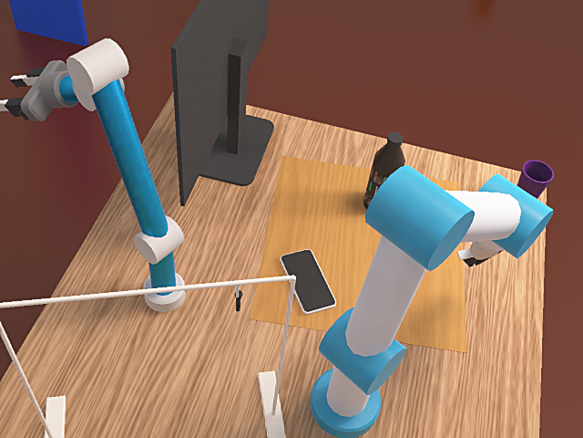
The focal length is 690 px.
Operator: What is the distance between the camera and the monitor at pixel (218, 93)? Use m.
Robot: From the lens, the monitor at pixel (218, 93) is about 1.35 meters away.
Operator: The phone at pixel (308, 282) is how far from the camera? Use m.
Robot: The estimated depth of the phone at pixel (308, 282) from the camera is 1.35 meters.
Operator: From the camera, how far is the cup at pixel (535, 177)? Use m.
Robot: The cup at pixel (535, 177) sits 1.53 meters from the camera.
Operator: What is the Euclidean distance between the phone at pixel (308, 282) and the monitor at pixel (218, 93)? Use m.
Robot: The distance of the phone at pixel (308, 282) from the monitor at pixel (218, 93) is about 0.41 meters.
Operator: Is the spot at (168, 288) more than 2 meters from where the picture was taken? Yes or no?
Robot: No
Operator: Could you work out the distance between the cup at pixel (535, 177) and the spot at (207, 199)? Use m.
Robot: The straight-line distance between the cup at pixel (535, 177) and the spot at (207, 199) is 0.73 meters.
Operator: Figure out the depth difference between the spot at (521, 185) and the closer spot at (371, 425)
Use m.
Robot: The offset in depth of the spot at (521, 185) relative to the spot at (371, 425) is 0.34 meters.
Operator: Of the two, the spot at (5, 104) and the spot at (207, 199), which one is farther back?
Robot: In terms of distance to the camera, between the spot at (5, 104) and the spot at (207, 199) the larger belongs to the spot at (207, 199).
